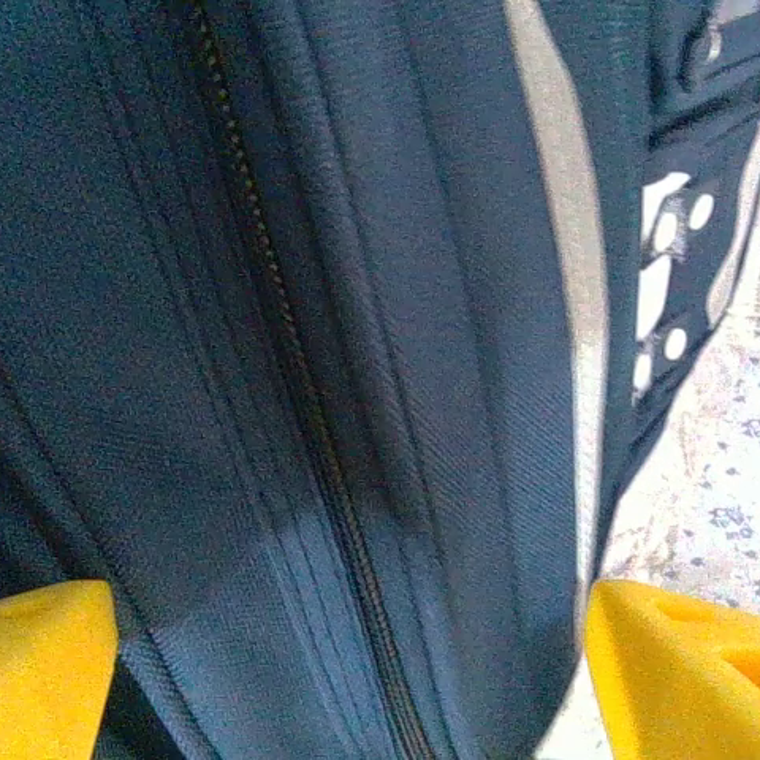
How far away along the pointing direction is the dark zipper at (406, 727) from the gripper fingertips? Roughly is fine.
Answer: Approx. 1cm.
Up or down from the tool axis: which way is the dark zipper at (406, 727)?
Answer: Down.
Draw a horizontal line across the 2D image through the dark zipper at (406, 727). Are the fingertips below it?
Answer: No.
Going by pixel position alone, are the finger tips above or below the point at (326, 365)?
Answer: Below.
